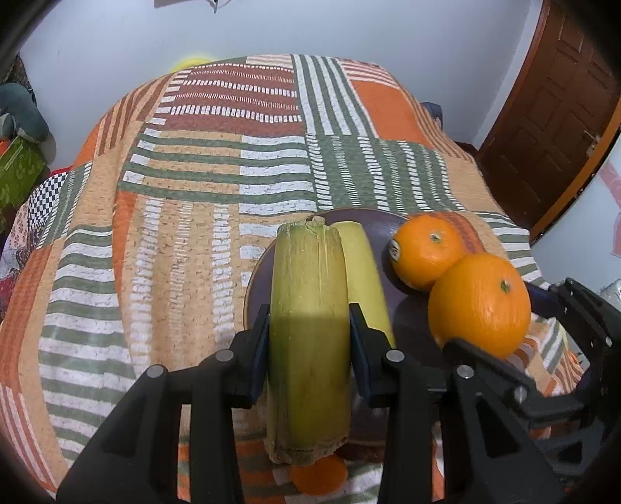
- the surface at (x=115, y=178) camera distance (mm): 162
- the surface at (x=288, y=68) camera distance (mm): 329
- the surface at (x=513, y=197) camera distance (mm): 1354
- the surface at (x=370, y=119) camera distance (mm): 314
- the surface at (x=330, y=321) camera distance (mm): 92
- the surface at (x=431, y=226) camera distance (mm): 170
